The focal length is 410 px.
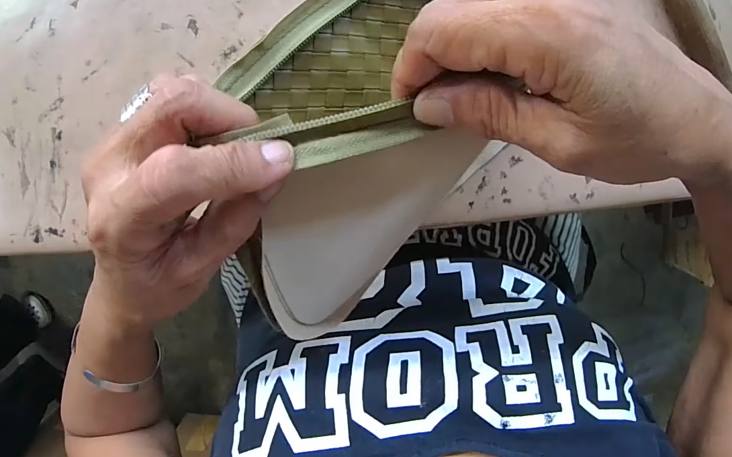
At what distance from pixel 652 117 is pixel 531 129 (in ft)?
0.117

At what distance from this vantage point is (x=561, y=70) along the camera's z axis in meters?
0.086

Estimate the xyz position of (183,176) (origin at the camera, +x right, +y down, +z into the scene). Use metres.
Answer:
(-0.046, -0.013, 0.097)

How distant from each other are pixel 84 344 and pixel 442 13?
0.737 ft

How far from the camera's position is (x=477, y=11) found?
0.093 meters

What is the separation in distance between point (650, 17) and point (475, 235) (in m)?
0.209

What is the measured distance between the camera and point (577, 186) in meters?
0.230

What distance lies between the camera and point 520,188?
0.231m

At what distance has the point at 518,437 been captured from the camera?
0.541 ft

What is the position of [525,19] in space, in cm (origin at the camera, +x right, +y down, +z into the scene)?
(3.9, -5.0, 8.5)

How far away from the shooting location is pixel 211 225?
12.9cm

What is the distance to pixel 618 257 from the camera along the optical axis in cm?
104.2

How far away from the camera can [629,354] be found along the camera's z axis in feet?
3.783

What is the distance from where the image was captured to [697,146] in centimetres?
8.8

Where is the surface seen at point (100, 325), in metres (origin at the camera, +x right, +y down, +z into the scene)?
(-0.124, 0.047, 0.160)

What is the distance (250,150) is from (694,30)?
0.898 ft
